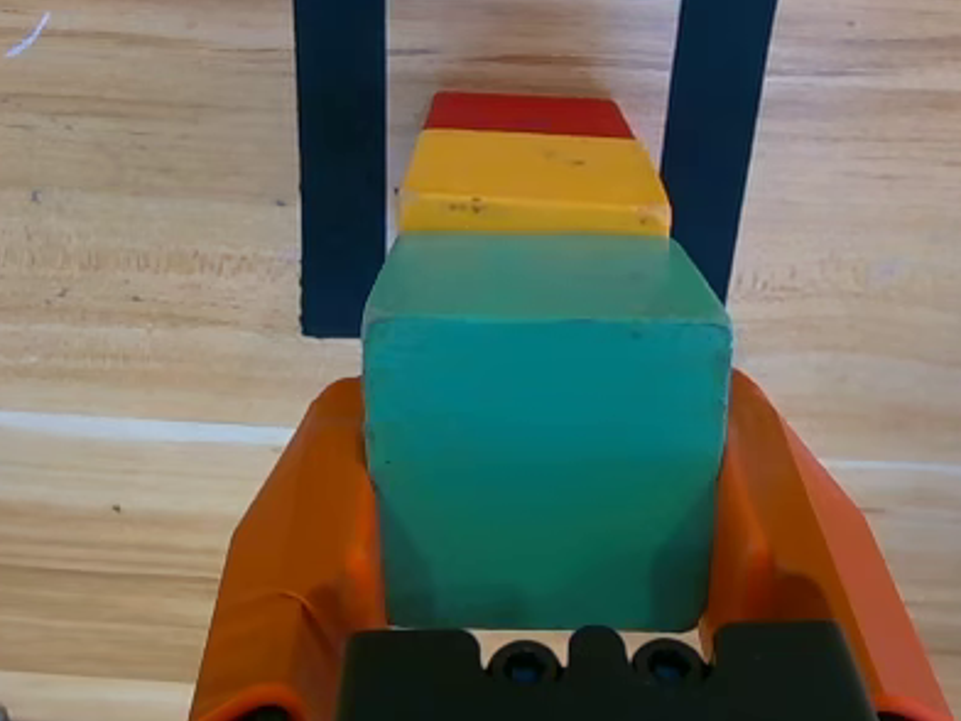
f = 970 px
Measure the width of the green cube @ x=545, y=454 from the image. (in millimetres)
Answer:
I'd say 42 mm.
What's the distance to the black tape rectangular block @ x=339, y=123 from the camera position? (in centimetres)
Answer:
Its depth is about 21.7 cm.
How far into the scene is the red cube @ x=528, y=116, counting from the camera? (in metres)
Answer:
0.189 m.
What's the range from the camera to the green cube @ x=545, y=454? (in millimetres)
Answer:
Somewhere near 114 mm.
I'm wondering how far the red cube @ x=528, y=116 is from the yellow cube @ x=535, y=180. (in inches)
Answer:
It's about 1.8 in.
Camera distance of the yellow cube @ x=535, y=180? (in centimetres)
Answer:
Somewhere near 14.9 cm.
